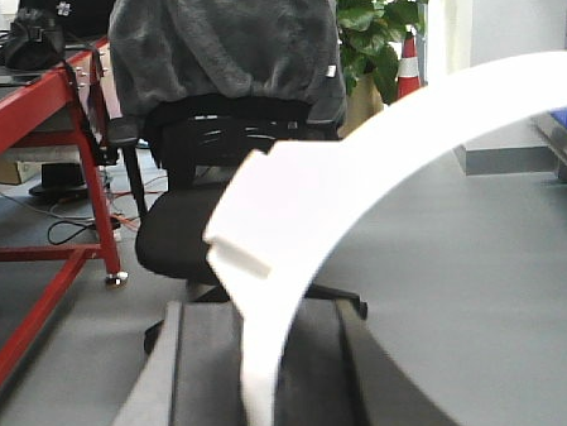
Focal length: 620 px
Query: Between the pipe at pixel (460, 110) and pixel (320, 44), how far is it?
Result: Just about 1.67 metres.
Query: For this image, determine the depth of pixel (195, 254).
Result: Estimated at 1.48 metres.
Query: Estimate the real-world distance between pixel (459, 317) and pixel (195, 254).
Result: 0.80 metres
